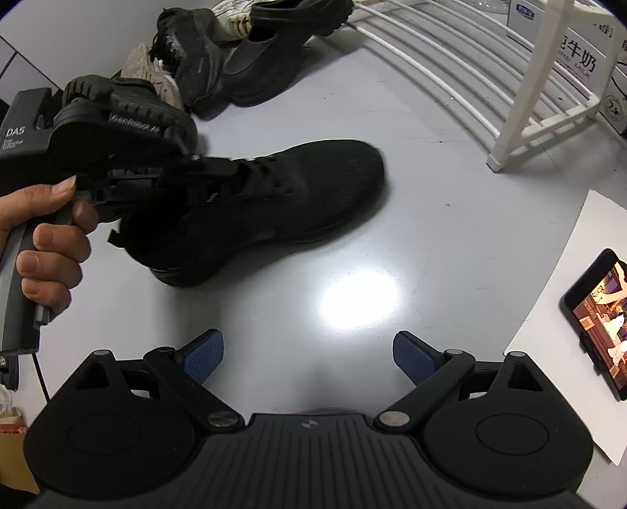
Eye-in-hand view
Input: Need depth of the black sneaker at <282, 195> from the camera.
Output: 0.25 meters
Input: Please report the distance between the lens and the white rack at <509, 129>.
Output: 0.22 meters
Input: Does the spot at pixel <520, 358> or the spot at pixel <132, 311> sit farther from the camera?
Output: the spot at pixel <132, 311>
